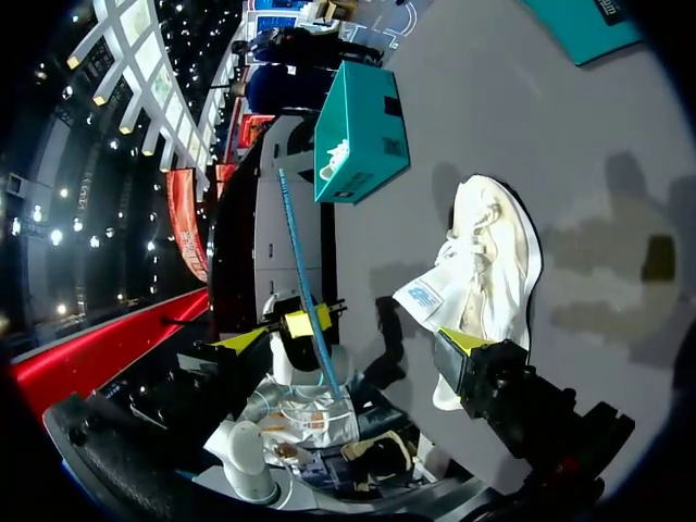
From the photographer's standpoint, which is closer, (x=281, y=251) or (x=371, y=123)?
(x=371, y=123)

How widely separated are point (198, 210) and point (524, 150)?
6055mm

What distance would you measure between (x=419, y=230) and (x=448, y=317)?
0.277m

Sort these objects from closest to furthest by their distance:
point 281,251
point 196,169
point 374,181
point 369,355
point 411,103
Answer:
point 411,103 → point 374,181 → point 369,355 → point 281,251 → point 196,169

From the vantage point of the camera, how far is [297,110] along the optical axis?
265.2 cm

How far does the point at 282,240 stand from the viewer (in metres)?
2.557

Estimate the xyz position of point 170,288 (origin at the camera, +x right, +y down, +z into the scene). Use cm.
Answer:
(-445.7, 94.0, 427.7)

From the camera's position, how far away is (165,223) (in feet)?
14.123

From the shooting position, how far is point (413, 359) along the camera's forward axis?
46.3 centimetres

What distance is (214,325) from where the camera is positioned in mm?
2295

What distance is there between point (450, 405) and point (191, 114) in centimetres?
762.7

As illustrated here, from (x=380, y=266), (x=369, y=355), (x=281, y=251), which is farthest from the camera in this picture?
(x=281, y=251)

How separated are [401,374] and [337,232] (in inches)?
26.25

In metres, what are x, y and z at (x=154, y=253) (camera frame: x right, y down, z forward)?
(-4.896, 0.091, 4.151)

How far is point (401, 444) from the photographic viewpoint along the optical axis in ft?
4.211

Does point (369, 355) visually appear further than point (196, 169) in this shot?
No

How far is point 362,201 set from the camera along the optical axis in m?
0.729

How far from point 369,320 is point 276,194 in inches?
89.28

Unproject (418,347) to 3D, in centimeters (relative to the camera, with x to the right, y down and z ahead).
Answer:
(14.0, 20.9, 45.0)

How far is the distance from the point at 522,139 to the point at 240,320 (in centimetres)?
285.4

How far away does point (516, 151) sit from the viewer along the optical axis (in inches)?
8.79

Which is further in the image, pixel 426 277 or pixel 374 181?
pixel 374 181

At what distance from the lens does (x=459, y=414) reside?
0.306 metres
